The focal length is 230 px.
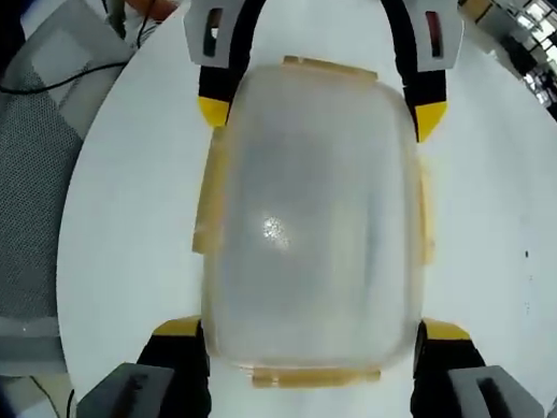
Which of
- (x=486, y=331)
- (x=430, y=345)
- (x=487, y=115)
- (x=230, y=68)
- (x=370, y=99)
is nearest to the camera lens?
(x=430, y=345)

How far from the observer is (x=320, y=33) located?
0.746ft

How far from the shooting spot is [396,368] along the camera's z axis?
142 mm

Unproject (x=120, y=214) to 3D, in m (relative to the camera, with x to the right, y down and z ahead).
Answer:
(-0.142, 0.003, 0.169)

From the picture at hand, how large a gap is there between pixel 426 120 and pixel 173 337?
0.168m

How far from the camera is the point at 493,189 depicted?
185 millimetres

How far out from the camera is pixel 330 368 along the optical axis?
0.276 feet

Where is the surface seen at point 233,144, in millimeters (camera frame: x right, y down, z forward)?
(-23, -33, 113)

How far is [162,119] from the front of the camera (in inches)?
7.51

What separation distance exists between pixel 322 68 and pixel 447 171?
16.9cm

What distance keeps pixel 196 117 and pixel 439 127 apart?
25.6 centimetres

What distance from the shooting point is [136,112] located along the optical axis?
0.194 metres

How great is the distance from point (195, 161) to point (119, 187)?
0.081 metres

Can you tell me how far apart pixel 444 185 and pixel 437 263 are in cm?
8.0

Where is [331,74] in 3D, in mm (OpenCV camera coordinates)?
(30, -82, 118)

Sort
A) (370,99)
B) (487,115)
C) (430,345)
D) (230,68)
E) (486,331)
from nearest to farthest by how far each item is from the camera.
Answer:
(430,345) → (230,68) → (370,99) → (486,331) → (487,115)

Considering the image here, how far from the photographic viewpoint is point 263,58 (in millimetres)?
210

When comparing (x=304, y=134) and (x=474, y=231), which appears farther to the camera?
(x=474, y=231)

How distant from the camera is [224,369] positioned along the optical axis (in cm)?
14.2

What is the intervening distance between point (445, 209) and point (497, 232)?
9.6cm

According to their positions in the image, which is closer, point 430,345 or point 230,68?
point 430,345

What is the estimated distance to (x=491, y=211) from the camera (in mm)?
178
